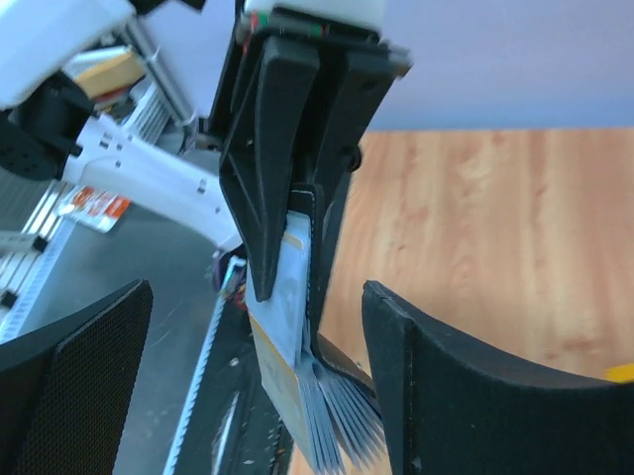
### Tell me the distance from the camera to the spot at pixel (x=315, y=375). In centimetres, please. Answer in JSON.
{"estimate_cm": 19.3}

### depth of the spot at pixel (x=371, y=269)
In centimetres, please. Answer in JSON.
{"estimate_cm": 58.1}

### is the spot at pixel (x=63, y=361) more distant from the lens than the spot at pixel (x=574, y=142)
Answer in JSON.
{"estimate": false}

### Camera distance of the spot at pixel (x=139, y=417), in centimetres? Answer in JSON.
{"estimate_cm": 52.8}

